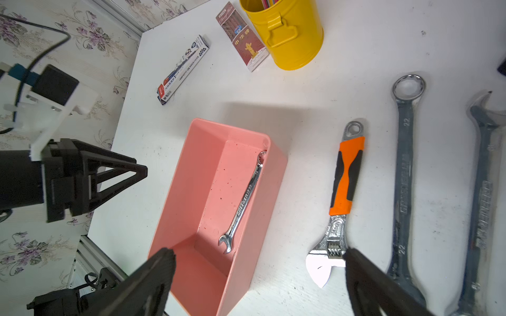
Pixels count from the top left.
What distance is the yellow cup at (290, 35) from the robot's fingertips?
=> 10.3 inches
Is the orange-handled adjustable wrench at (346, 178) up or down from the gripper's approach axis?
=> down
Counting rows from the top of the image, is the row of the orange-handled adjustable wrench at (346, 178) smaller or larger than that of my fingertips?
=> smaller
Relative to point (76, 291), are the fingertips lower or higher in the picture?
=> higher
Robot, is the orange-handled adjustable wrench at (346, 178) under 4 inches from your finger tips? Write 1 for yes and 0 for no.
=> 0
